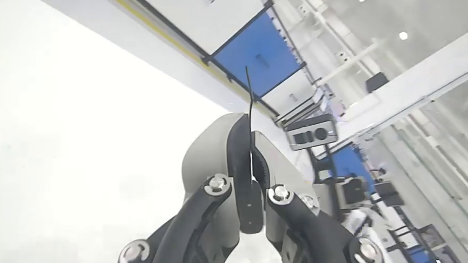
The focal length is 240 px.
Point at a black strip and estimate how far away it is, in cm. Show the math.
Position in the image: (268, 4)
Edge pixels: (207, 62), (272, 1)
Size in pixels = √((272 − 207)² + (62 − 1)²) = 89 px
True size ≈ 96.5 cm
Distance = focal length × true size ÷ size in pixels = 240 × 96.5 ÷ 89 = 260.2 cm
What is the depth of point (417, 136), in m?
4.638
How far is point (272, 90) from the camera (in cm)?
363.6
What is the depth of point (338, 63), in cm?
475.2
